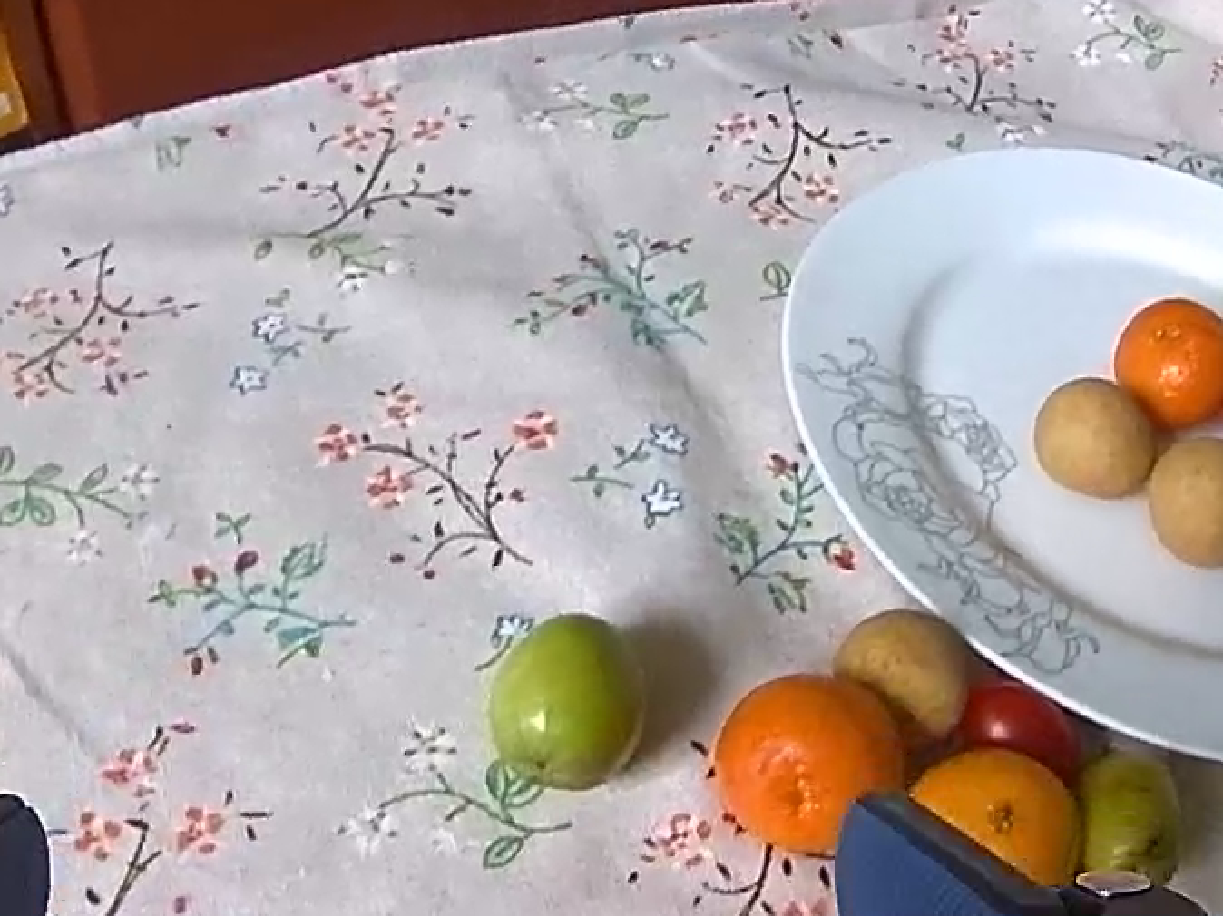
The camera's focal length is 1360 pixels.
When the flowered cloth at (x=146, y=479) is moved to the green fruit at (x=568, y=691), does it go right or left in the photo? Right.
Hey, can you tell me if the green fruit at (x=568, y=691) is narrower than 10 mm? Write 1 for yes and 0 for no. 0
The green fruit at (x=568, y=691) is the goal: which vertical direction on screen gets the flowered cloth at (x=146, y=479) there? Down.
